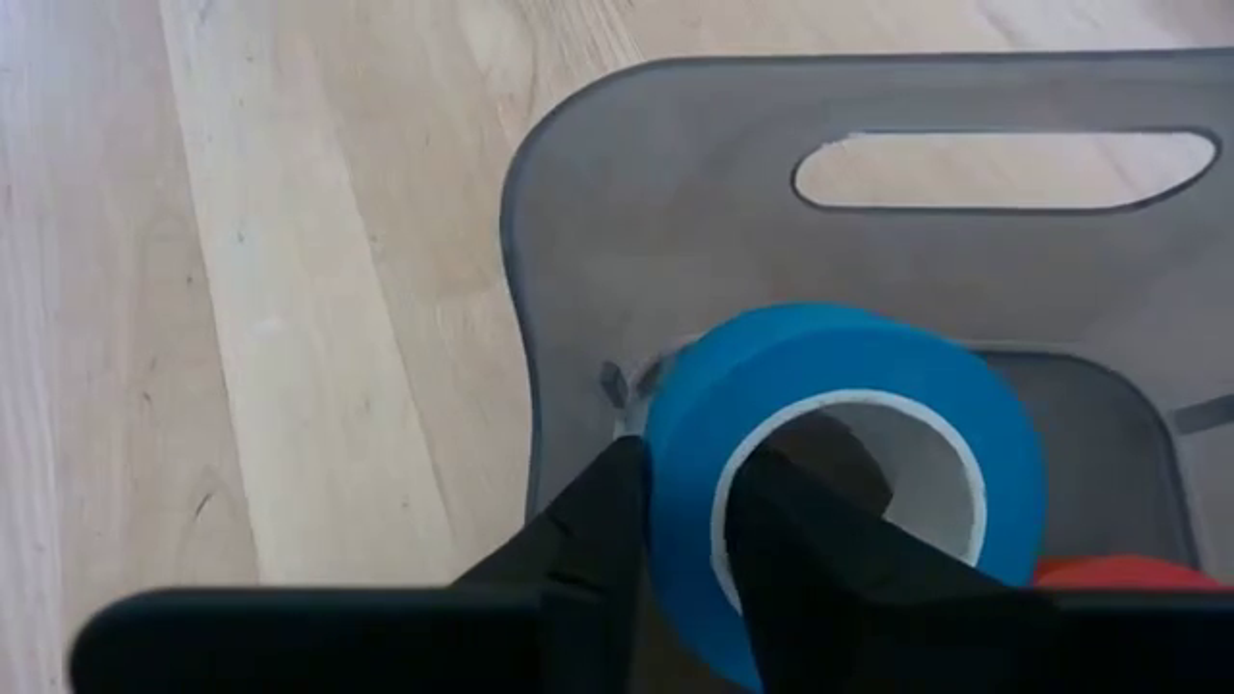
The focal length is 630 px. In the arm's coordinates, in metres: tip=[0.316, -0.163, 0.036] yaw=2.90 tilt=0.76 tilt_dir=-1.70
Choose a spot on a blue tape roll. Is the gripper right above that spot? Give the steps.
Blue tape roll: at (849, 386)
Spot straight below the gripper: (680, 455)
Offset right in the image ≈ 0.024 m
Offset up in the image ≈ 0.006 m
Image right, in the arm's axes = (cos(yaw), sin(yaw)) = (cos(2.90), sin(2.90)) = (-0.971, 0.239)
Image up, in the arm's axes = (-sin(yaw), cos(yaw)) = (-0.239, -0.971)
Move = offset right × image right + offset up × image up = 0.024 × (-0.971, 0.239) + 0.006 × (-0.239, -0.971) = (-0.025, 0.000) m
Goal = tip + move = (0.316, -0.163) + (-0.025, 0.000) = (0.291, -0.163) m
Distance to move = √((-0.025)² + 0.000²) = 0.025 m
Lined up (within 0.02 m)? 0.025 ≥ 0.02, so no
